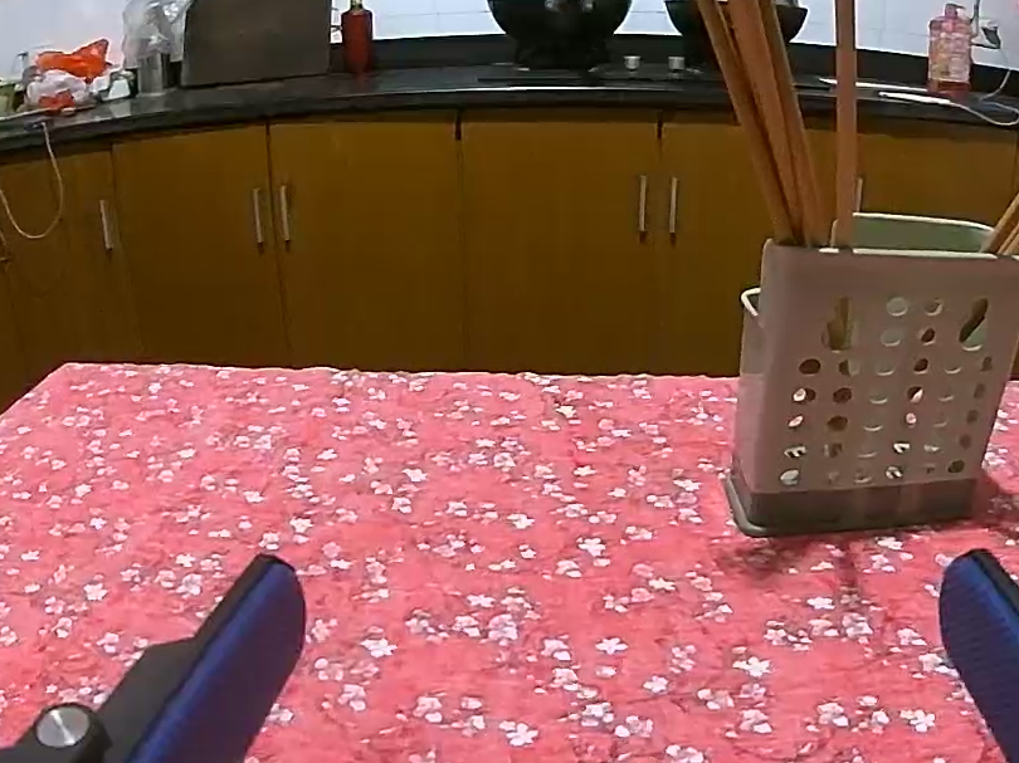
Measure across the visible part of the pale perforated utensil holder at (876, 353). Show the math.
Physical size ≈ 15.7 cm
Opposite edges: (869, 528), (895, 217)
Size in pixels = √((895 − 869)² + (528 − 217)²) = 312 px
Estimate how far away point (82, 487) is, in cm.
35.8
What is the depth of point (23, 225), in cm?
134.3
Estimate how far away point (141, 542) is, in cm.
32.2
